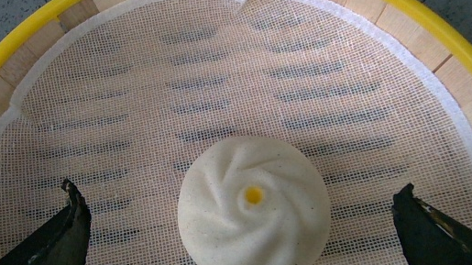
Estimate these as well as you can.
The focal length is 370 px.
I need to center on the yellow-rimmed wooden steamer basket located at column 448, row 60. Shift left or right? Right.
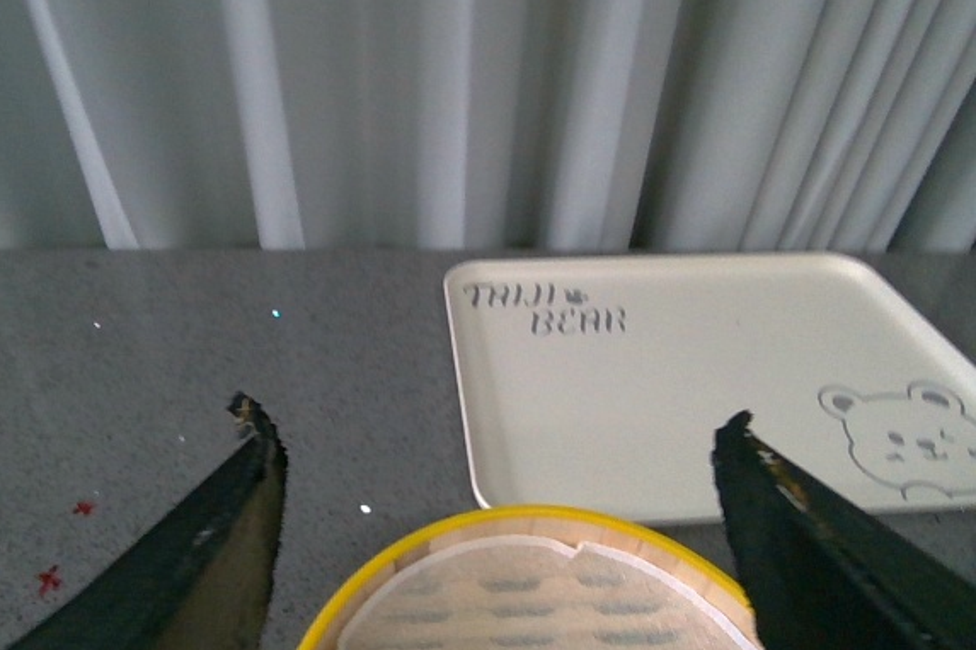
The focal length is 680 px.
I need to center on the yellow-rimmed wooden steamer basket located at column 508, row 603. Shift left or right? Right.
